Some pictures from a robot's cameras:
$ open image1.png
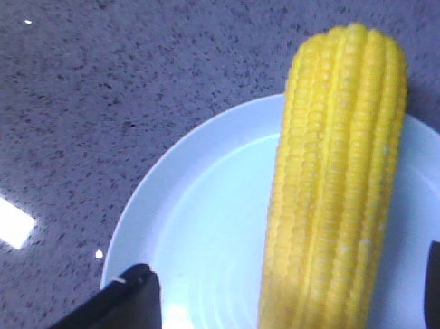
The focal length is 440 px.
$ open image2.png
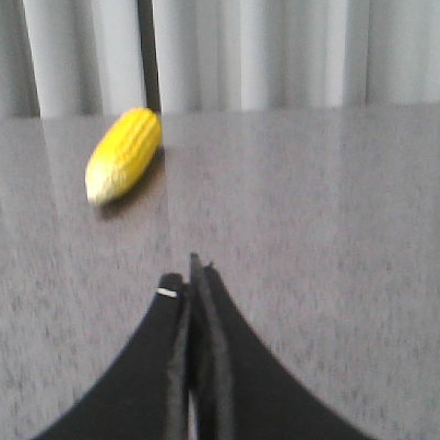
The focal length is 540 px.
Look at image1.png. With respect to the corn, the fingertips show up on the left side of the frame.
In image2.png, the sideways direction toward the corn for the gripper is left.
